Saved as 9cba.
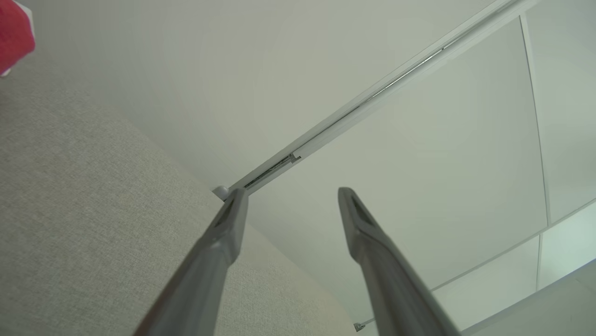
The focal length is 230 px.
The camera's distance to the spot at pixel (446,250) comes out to 106 centimetres.
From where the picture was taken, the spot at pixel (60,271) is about 16 centimetres away.
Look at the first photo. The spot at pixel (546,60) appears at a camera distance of 68 centimetres.
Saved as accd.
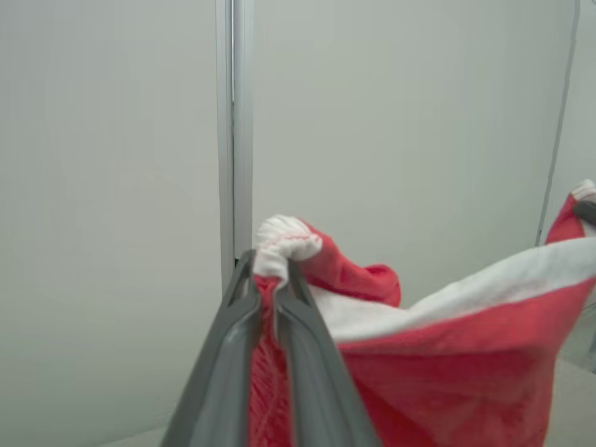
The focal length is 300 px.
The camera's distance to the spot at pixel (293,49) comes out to 61 centimetres.
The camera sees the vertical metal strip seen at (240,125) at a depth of 59 centimetres.
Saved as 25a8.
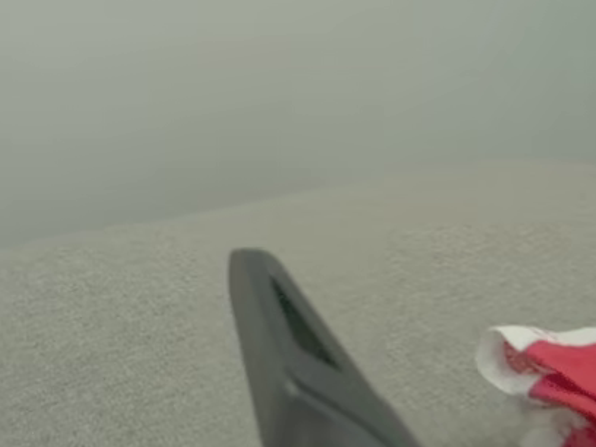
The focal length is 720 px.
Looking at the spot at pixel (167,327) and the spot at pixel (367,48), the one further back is the spot at pixel (367,48).
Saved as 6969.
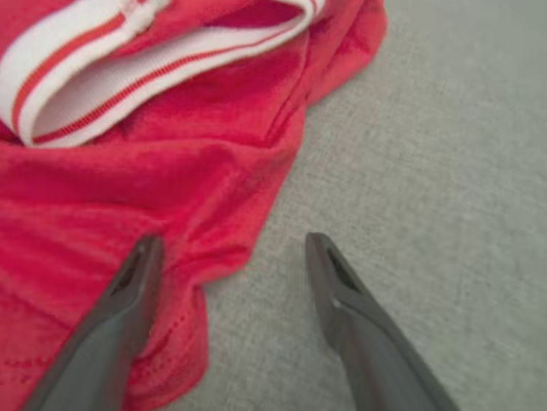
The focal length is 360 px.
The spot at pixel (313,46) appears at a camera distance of 14 centimetres.
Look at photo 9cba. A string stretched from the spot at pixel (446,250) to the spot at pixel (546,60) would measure 82 centimetres.
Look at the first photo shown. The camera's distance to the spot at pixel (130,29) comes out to 52 centimetres.
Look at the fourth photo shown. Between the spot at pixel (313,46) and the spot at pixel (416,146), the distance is 6 centimetres.
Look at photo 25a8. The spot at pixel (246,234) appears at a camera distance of 40 centimetres.
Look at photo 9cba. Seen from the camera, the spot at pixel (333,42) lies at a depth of 60 centimetres.
